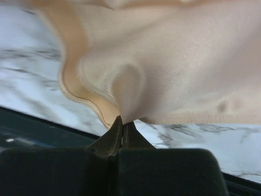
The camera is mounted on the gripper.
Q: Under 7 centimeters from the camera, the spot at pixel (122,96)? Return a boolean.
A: false
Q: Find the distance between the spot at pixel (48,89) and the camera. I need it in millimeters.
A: about 193 millimeters
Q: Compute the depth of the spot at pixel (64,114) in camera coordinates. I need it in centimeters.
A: about 21.7 centimeters
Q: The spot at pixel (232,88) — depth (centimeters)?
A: about 13.6 centimeters
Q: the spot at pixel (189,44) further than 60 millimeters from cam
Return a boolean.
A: true
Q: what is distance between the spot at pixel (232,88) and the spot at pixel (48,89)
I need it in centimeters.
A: about 19.7 centimeters
